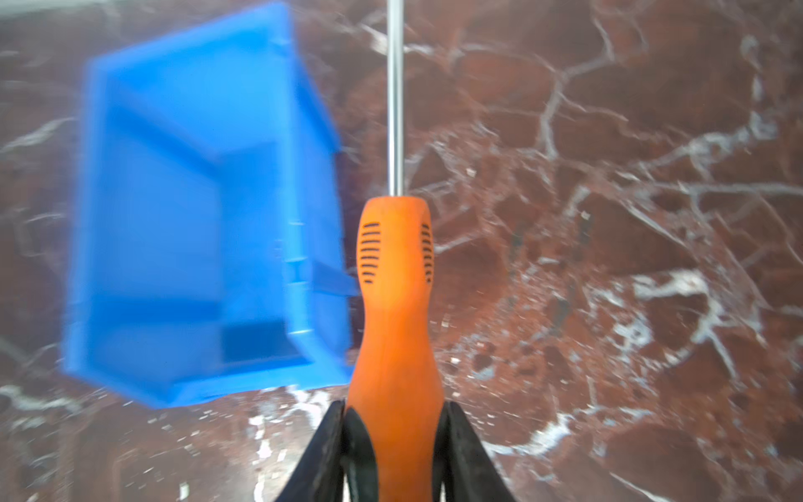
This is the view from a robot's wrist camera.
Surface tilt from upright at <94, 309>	3 deg
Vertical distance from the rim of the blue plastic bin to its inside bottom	4.3 inches
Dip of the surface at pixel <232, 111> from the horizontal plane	88 deg
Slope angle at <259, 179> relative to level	1 deg
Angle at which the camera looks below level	78 deg
